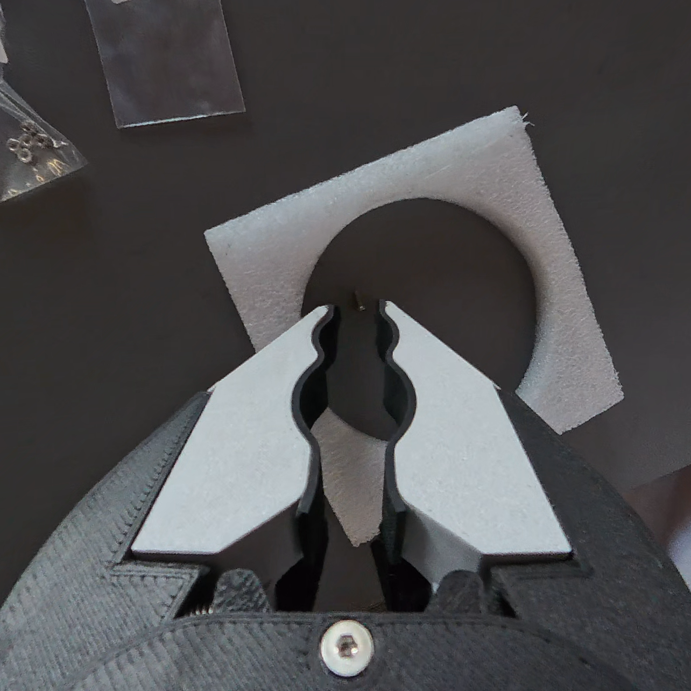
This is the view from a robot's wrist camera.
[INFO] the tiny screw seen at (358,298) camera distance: 16 centimetres.
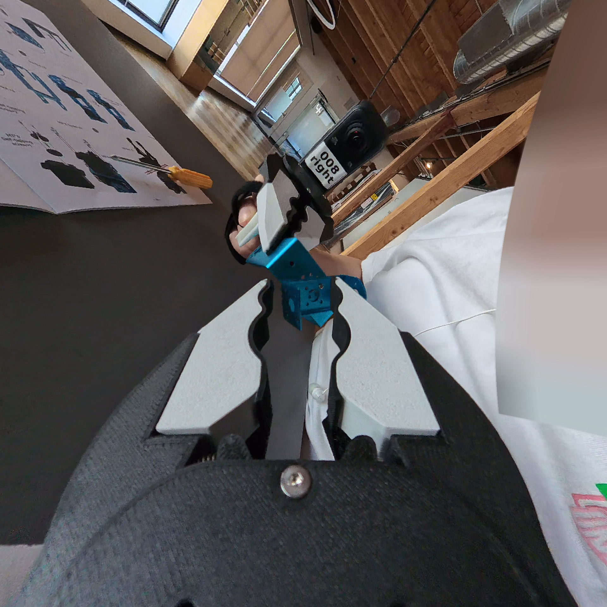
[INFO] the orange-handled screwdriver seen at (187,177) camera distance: 32 centimetres.
